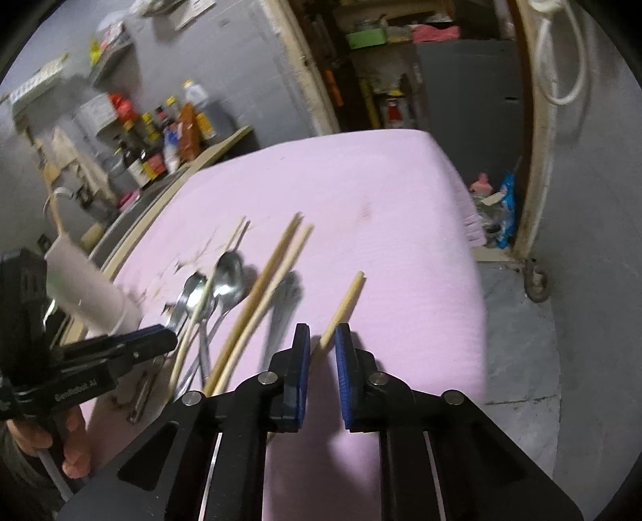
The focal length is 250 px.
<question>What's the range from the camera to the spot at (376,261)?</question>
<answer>around 16.0 centimeters</answer>
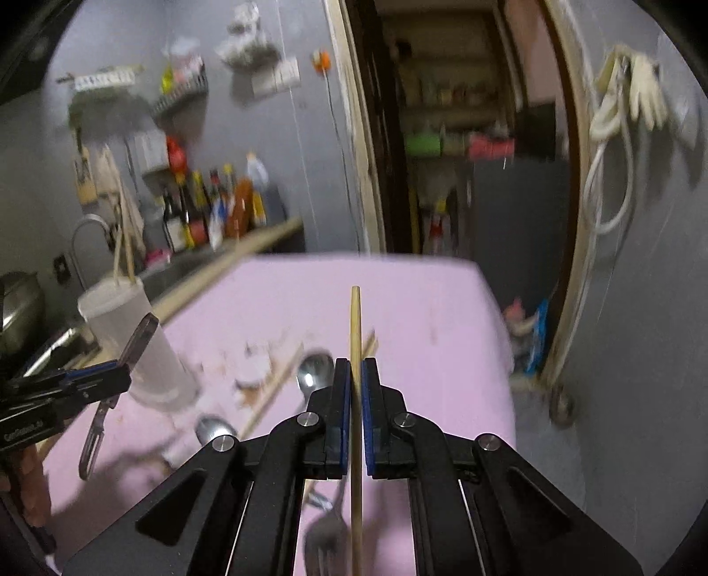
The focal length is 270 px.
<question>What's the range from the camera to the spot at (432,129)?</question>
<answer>around 162.7 centimeters</answer>
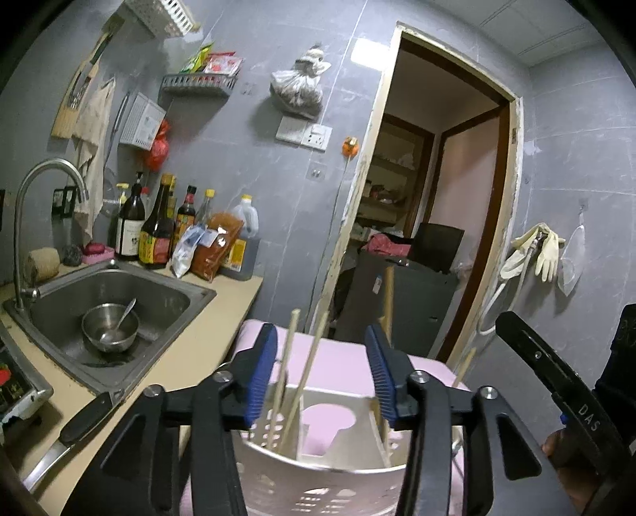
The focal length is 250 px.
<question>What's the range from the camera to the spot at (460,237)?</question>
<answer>around 127.6 centimeters</answer>
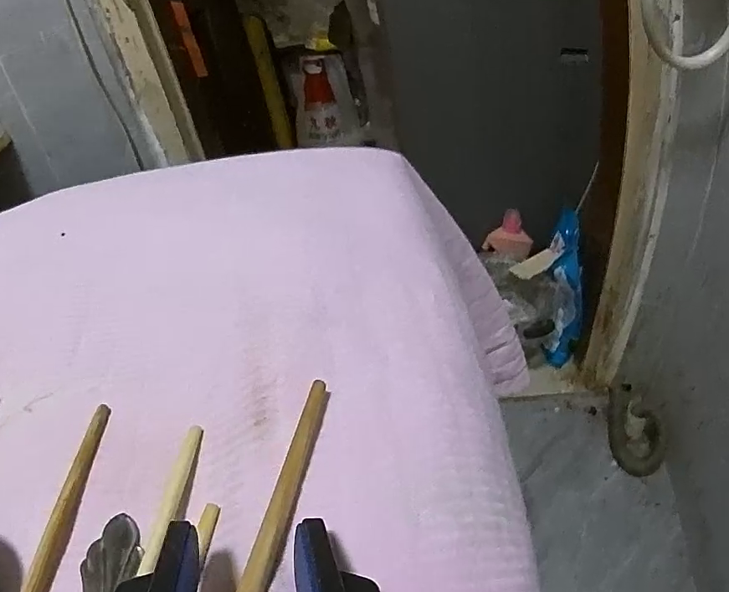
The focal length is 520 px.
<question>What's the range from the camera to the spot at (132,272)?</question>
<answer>around 23.4 centimeters</answer>
